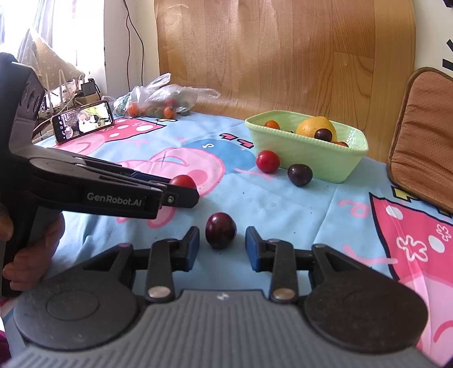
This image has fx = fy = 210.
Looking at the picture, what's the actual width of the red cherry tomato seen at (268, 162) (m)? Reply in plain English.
The real width of the red cherry tomato seen at (268, 162) is roughly 0.029 m.
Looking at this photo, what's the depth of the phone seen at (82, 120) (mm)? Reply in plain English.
The camera sees the phone seen at (82, 120) at a depth of 409 mm.
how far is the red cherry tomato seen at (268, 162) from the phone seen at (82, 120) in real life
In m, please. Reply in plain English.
Between the phone seen at (82, 120) and the red cherry tomato seen at (268, 162), the distance is 0.440 m.
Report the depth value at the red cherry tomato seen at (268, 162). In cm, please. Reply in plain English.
The camera is separated from the red cherry tomato seen at (268, 162) by 24.8 cm.
